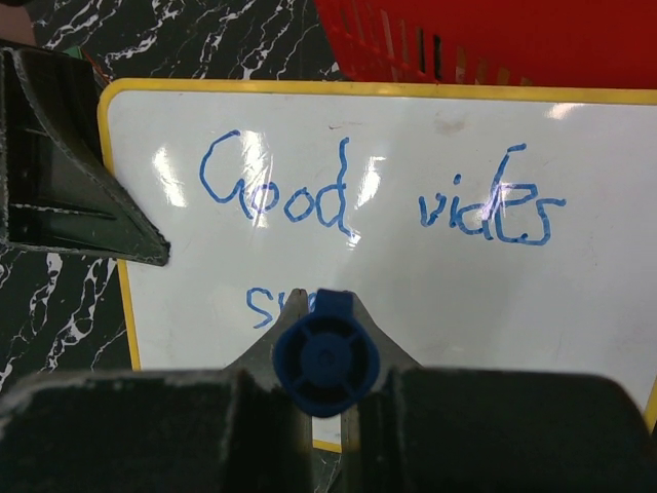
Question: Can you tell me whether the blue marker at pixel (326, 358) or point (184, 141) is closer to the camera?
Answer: the blue marker at pixel (326, 358)

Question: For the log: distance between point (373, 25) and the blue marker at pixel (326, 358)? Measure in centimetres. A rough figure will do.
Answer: roughly 28cm

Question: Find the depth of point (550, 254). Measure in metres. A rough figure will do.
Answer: roughly 0.18m

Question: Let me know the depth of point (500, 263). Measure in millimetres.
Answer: roughly 190mm

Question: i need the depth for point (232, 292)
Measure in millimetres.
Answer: roughly 228mm

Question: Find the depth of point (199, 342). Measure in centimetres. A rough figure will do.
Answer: roughly 24cm

